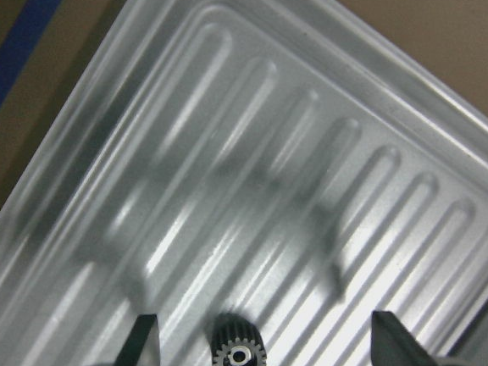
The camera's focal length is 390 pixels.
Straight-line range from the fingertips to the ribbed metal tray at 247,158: 0.069 m.
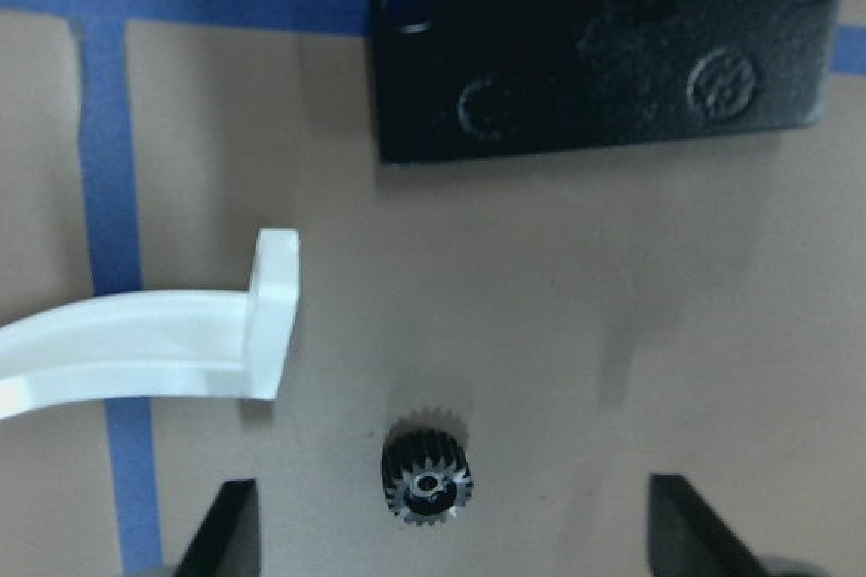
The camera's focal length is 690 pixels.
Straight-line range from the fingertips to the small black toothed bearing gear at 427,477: 0.011 m.
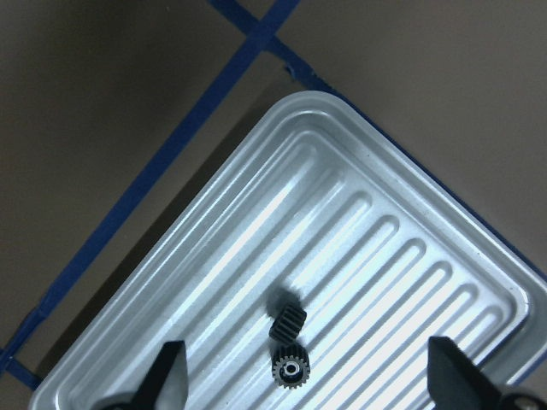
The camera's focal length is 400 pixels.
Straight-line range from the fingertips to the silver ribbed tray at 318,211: 0.079 m.
